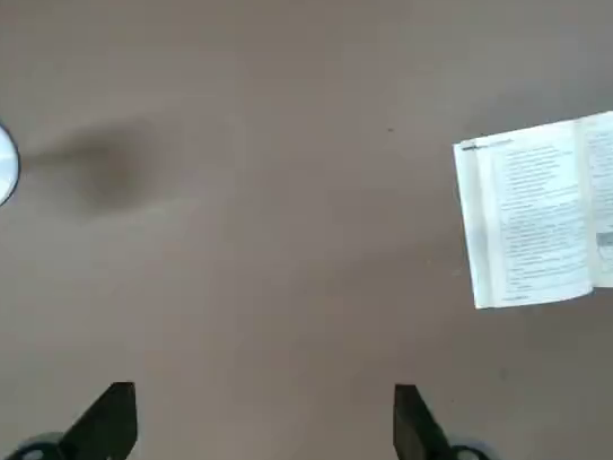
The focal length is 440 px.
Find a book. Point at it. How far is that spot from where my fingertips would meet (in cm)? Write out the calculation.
Where the fingertips would meet: at (267, 390), depth: about 15.6 cm
Book: at (555, 193), depth: about 57.7 cm
Ahead = object depth - fingertip depth = 57.7 - 15.6 = 42.1 cm
Right of the fingertips: about 36.1 cm
Down from the fingertips: about -12.3 cm
Distance = sqrt(ahead^2 + right^2 + down^2) = sqrt(42.1^2 + 36.1^2 + (-12.3)^2) = 56.8 cm
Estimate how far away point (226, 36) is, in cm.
58.0
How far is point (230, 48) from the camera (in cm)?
58.2
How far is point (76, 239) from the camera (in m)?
0.611
